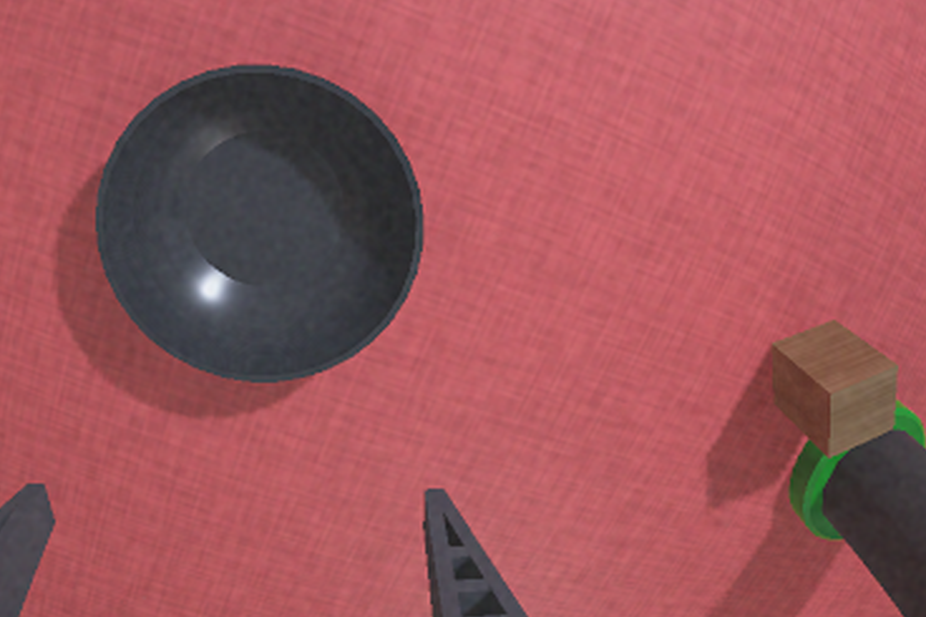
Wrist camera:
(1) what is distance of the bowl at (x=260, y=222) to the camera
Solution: 31.5 centimetres.
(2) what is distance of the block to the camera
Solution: 29.9 centimetres.
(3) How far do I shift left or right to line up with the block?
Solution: 23.7 centimetres right.
